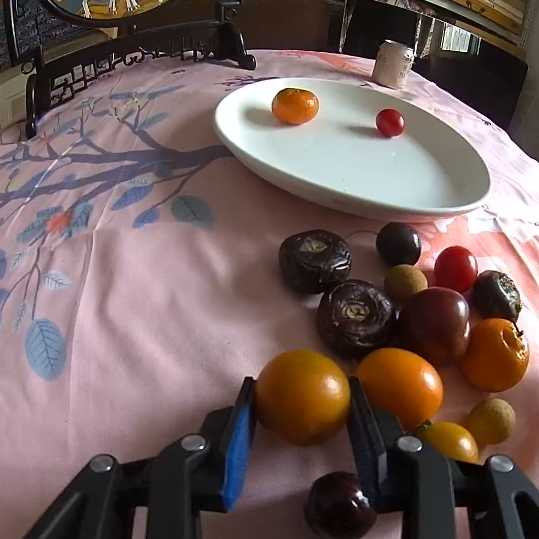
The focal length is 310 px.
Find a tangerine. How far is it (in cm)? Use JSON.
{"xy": [295, 105], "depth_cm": 24.7}
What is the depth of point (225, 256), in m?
0.177
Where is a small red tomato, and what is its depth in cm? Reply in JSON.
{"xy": [389, 123], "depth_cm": 27.0}
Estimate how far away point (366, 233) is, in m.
0.201
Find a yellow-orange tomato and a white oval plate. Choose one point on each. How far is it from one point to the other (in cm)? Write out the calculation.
Yellow-orange tomato: at (302, 397), depth ~ 9.9 cm
White oval plate: at (427, 187), depth ~ 24.3 cm
Difference in the image plane ~ 17.3 cm
Depth difference = 24.3 - 9.9 = 14.4 cm
Distance = sqrt(difference in the image plane**2 + depth difference**2) = sqrt(17.3**2 + 14.4**2) = 22.5 cm
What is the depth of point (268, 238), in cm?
18.9
